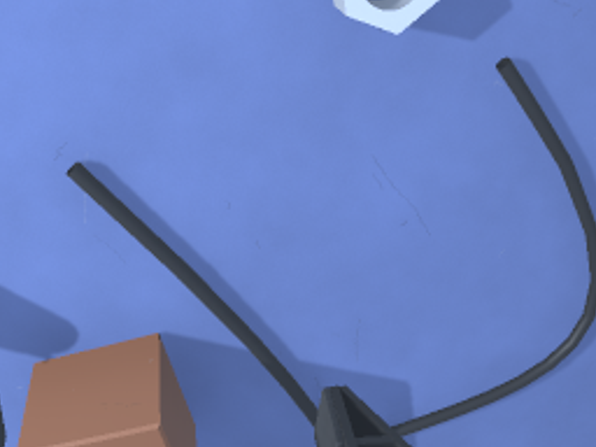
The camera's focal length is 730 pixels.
Depth of the cube at 110,438 from the viewer?
(1) 24.1 centimetres
(2) 13.1 centimetres
(3) 44.2 centimetres
(4) 81.2 centimetres
1
How far from point 543,343 is the cube at 110,438?
(1) 32.0 centimetres
(2) 20.4 centimetres
2
depth from camera for point 196,243
(1) 27.3 centimetres
(2) 12.5 centimetres
(3) 5.7 centimetres
1
what's the real distance point 196,243 to point 434,17
(1) 12.1 centimetres
(2) 20.3 centimetres
1
Would point 543,343 be more than 18 centimetres from the camera in this shot?
(1) No
(2) Yes
2
Note to self: check how much farther point 362,273 is from the camera than point 434,17.
(1) 4.6 centimetres
(2) 3.1 centimetres
1
